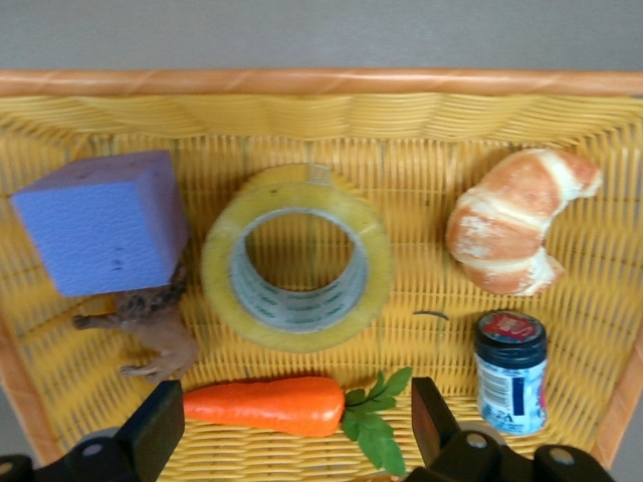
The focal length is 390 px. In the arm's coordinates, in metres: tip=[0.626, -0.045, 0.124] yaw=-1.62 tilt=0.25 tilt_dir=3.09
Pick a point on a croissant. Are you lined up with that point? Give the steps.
Croissant: pixel (500, 220)
Where the gripper would land: (306, 263)
Gap right in the picture ≈ 0.114 m
Gap up in the picture ≈ 0.046 m
Picture right, in the arm's axes = (cos(yaw), sin(yaw)) = (cos(-1.62), sin(-1.62)) = (-0.049, -0.999)
Picture up, in the arm's axes = (-sin(yaw), cos(yaw)) = (0.999, -0.049)
Move = gap right * picture right + gap up * picture up = 0.114 * (-0.049, -0.999) + 0.046 * (0.999, -0.049) = (0.040, -0.116) m
New position = tip + move = (0.626, -0.045) + (0.040, -0.116) = (0.666, -0.161) m
Length of the move = sqrt(0.040^2 + (-0.116)^2) = 0.123 m
Lined up (within 0.02 m)? 0.123 >= 0.02, so no
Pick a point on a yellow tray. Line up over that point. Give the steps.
Yellow tray: pixel (414, 136)
Where the gripper would land: (306, 263)
Gap right in the picture ≈ 0.070 m
Gap up in the picture ≈ 0.089 m
Picture right, in the arm's axes = (cos(yaw), sin(yaw)) = (cos(-1.62), sin(-1.62)) = (-0.049, -0.999)
Picture up, in the arm's axes = (-sin(yaw), cos(yaw)) = (0.999, -0.049)
Move = gap right * picture right + gap up * picture up = 0.070 * (-0.049, -0.999) + 0.089 * (0.999, -0.049) = (0.085, -0.074) m
New position = tip + move = (0.626, -0.045) + (0.085, -0.074) = (0.711, -0.119) m
Length of the move = sqrt(0.085^2 + (-0.074)^2) = 0.113 m
Lined up to begin with (within 0.02 m)? 0.113 >= 0.02, so no
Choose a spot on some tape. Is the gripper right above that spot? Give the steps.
Tape: pixel (299, 321)
Where the gripper would land: (306, 263)
Gap right in the picture ≈ -0.004 m
Gap up in the picture ≈ -0.023 m
Picture right, in the arm's axes = (cos(yaw), sin(yaw)) = (cos(-1.62), sin(-1.62)) = (-0.049, -0.999)
Picture up, in the arm's axes = (-sin(yaw), cos(yaw)) = (0.999, -0.049)
Move = gap right * picture right + gap up * picture up = -0.004 * (-0.049, -0.999) + (-0.023) * (0.999, -0.049) = (-0.023, 0.005) m
New position = tip + move = (0.626, -0.045) + (-0.023, 0.005) = (0.603, -0.040) m
Length of the move = sqrt((-0.023)^2 + 0.005^2) = 0.024 m
Lined up (within 0.02 m)? 0.024 >= 0.02, so no
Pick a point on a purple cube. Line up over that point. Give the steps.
Purple cube: pixel (105, 223)
Where the gripper would land: (306, 263)
Gap right in the picture ≈ -0.096 m
Gap up in the picture ≈ 0.056 m
Picture right, in the arm's axes = (cos(yaw), sin(yaw)) = (cos(-1.62), sin(-1.62)) = (-0.049, -0.999)
Picture up, in the arm's axes = (-sin(yaw), cos(yaw)) = (0.999, -0.049)
Move = gap right * picture right + gap up * picture up = -0.096 * (-0.049, -0.999) + 0.056 * (0.999, -0.049) = (0.061, 0.093) m
New position = tip + move = (0.626, -0.045) + (0.061, 0.093) = (0.687, 0.048) m
Length of the move = sqrt(0.061^2 + 0.093^2) = 0.111 m
Lined up to begin with (within 0.02 m)? 0.111 >= 0.02, so no
